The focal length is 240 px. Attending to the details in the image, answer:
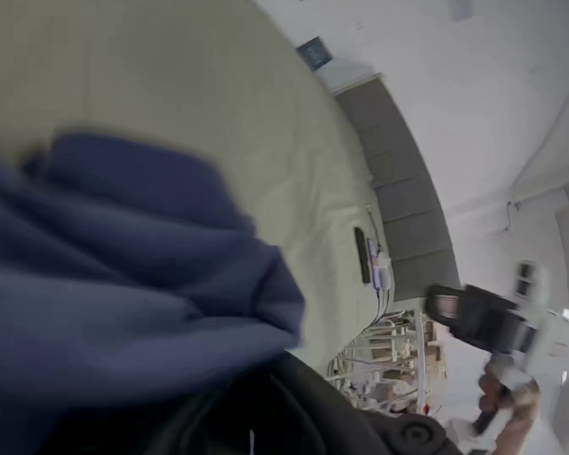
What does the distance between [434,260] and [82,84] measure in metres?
1.09

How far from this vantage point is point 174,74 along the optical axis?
0.17m

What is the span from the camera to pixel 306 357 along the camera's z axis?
240 mm

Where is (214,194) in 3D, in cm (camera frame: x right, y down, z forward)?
(-4.9, -2.4, 16.1)

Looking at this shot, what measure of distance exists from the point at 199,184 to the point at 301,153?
0.26 meters

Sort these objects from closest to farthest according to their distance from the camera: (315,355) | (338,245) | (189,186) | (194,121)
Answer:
(189,186), (194,121), (315,355), (338,245)

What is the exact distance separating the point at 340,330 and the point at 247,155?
29.2 centimetres

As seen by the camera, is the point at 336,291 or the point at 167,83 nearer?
the point at 167,83

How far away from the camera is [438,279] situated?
32.93 inches

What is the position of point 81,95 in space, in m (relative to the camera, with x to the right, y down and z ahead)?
(-0.114, -0.079, 0.089)

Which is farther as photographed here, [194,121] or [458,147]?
[458,147]

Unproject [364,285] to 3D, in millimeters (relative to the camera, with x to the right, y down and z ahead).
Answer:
(205, 144, 575)

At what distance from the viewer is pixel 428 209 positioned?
2.982ft

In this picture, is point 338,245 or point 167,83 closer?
point 167,83

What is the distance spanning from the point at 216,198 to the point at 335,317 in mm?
270

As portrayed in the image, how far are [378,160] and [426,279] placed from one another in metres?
0.56

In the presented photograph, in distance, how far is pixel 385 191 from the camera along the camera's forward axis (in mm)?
993

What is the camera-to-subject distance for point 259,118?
0.28m

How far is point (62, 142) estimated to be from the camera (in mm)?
78

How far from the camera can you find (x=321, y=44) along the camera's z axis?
968 millimetres

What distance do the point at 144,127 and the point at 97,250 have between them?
0.09 metres

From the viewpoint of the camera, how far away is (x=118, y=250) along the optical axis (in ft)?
0.34

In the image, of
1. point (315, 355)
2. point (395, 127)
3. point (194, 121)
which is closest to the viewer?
point (194, 121)
